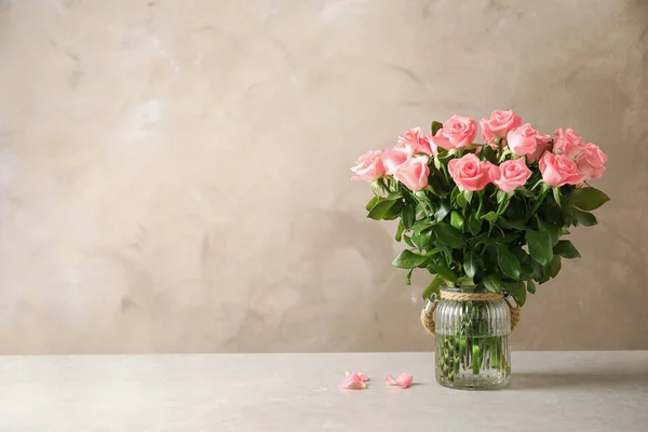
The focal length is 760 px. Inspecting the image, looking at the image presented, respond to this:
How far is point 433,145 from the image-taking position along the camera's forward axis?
4.42 feet

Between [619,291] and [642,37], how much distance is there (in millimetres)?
632

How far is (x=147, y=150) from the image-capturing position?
6.22 ft

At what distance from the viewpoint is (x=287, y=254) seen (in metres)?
1.91

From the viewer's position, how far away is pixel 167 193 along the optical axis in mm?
1901

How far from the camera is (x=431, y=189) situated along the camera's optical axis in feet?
4.40

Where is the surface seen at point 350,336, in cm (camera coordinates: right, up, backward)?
(7, -30, -192)

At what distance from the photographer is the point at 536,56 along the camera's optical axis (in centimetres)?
188

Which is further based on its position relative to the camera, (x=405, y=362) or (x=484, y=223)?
(x=405, y=362)

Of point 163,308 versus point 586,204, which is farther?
point 163,308

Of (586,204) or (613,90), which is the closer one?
(586,204)

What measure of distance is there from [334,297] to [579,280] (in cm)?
62

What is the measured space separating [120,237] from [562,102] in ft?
3.78

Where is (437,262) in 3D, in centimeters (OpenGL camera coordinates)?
(21, -9, -140)

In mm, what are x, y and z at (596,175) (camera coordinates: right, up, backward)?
(481, 71, -1339)

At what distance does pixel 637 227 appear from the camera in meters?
1.89

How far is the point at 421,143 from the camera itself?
1360mm

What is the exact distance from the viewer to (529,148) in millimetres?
1270

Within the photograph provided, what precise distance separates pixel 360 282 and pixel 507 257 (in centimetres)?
63

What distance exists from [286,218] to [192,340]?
39 cm

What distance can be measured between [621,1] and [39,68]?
1454 mm
